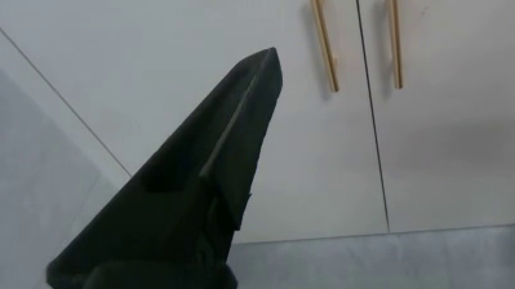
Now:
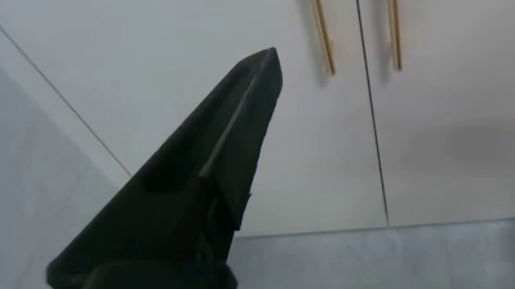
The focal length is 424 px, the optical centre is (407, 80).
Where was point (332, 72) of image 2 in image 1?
[335, 89]
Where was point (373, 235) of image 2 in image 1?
[374, 240]
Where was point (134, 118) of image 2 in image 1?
[145, 130]
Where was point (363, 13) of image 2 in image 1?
[365, 33]
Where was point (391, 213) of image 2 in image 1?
[391, 216]
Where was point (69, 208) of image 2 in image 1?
[81, 216]
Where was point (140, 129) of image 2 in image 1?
[150, 141]
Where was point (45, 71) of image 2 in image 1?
[61, 87]
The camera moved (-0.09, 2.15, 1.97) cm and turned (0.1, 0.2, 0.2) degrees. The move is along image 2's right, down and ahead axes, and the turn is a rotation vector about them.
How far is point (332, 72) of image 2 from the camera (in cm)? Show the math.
Same point in image 1: (335, 89)
Lens distortion: small
Corrected for the turn = (335, 89) rotated by (-0.1, -0.2, -0.2) degrees = (334, 90)
Shift in y = 90 - 72 = 18 px
Pixels from centre = 90 - 80 = 10 px
Depth = (focal length × move down - pixels from centre × move ahead) / shift = (424 × 2.15 - 10 × 1.97) / 18 = (911.6 - 19.7) / 18 = 891.9 / 18 = 49.5 cm
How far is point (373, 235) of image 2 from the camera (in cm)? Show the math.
Same point in image 1: (374, 240)
Lens distortion: small
Corrected for the turn = (374, 240) rotated by (-0.1, -0.2, -0.2) degrees = (373, 241)
Shift in y = 241 - 235 = 6 px, too small to triangulate
Depth ≈ 95.3 cm
